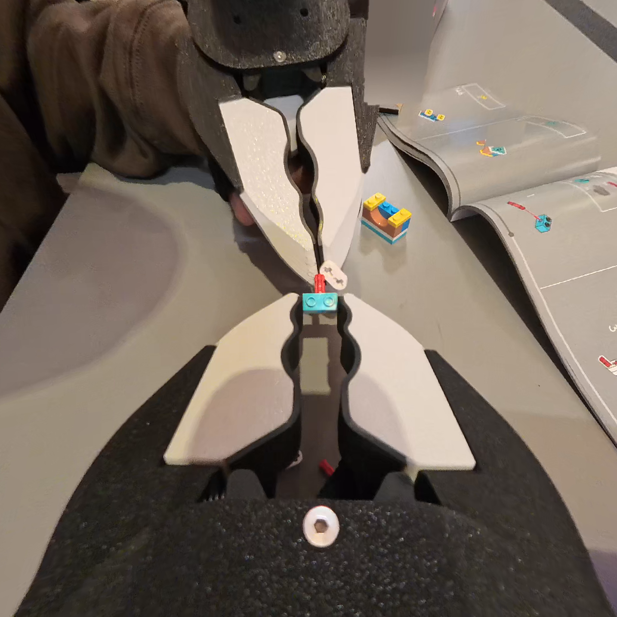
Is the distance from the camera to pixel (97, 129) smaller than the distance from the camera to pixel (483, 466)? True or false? false
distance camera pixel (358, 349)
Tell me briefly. Estimated at 94 millimetres.
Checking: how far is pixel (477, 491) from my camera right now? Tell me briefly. Looks like 57 millimetres.
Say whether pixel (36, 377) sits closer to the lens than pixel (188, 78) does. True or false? false
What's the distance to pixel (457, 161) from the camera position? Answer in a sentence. Its depth is about 228 millimetres.
